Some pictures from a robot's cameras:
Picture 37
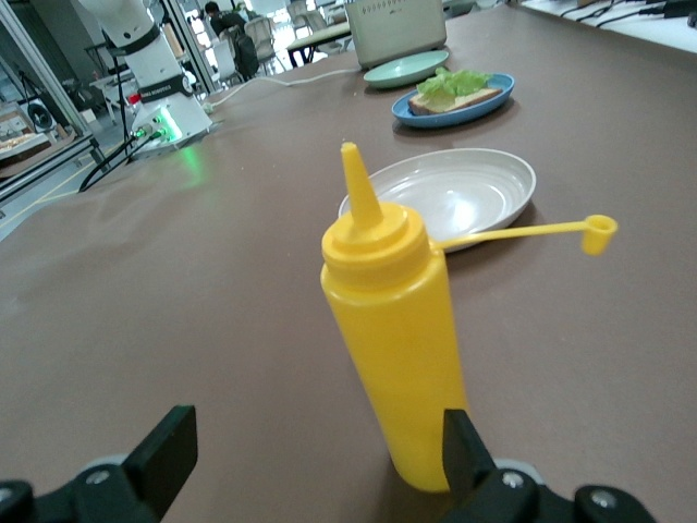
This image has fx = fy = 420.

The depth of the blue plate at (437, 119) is 24.6 in.
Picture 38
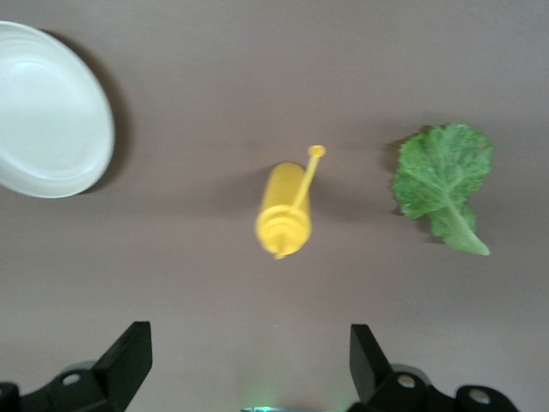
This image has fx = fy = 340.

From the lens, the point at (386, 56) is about 14.5 in away.
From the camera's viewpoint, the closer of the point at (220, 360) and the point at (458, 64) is the point at (458, 64).
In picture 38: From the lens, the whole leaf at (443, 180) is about 15.6 in away.
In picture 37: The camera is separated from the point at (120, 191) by 34.0 in.
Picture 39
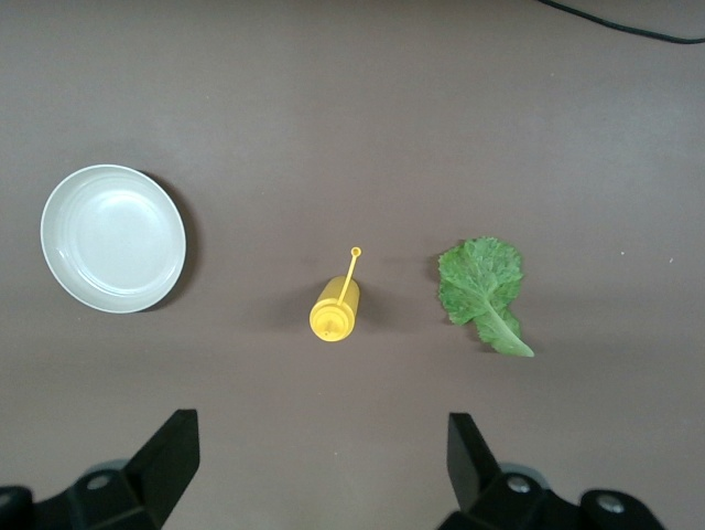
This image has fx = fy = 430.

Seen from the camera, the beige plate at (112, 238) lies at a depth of 22.9 in.
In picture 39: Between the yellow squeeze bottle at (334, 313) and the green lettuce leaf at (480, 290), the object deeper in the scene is the green lettuce leaf.
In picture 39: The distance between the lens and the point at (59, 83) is 22.0 in.
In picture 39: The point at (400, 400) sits 24.0 in from the camera.
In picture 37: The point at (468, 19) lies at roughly 57.2 in from the camera.
